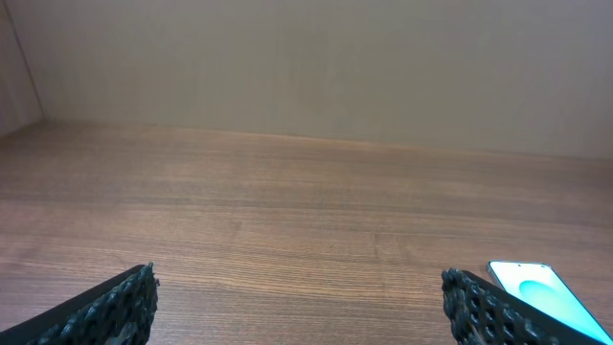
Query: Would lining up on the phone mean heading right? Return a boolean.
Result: True
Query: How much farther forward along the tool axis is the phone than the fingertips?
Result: 17.3 cm ahead.
